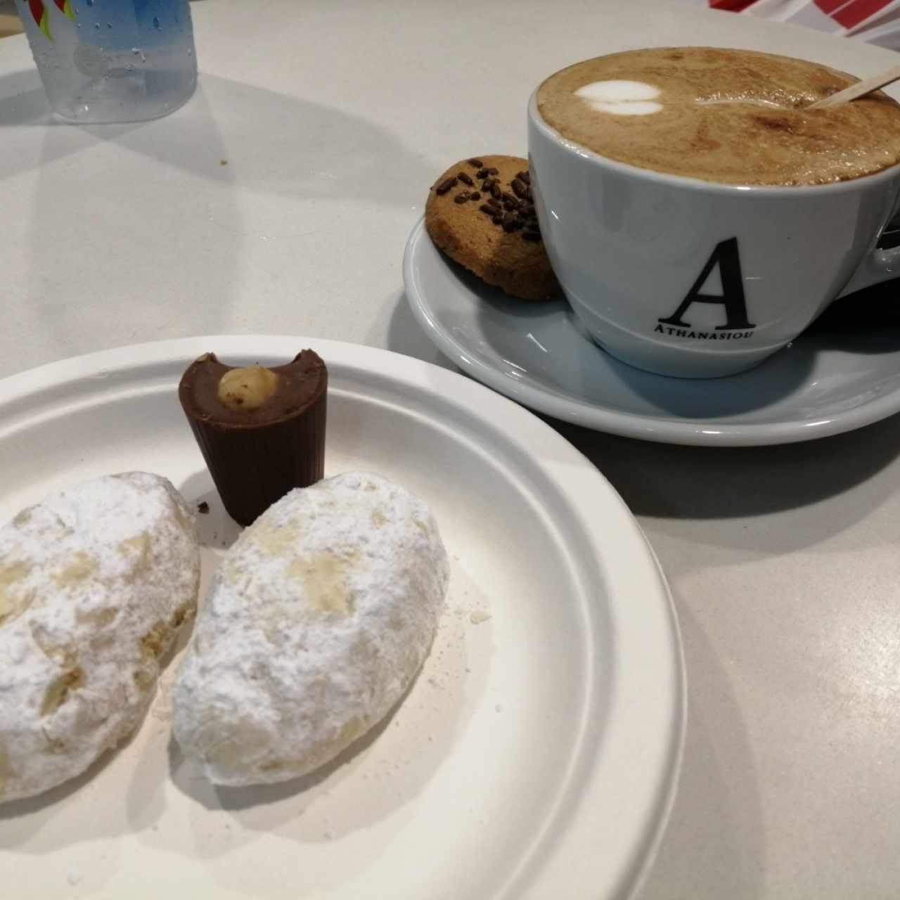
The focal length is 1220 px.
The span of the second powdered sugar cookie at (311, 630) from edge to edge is 4.4 centimetres.
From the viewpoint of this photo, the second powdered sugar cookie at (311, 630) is 23.4 centimetres away.
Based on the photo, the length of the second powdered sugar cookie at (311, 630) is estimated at 6.8 centimetres.
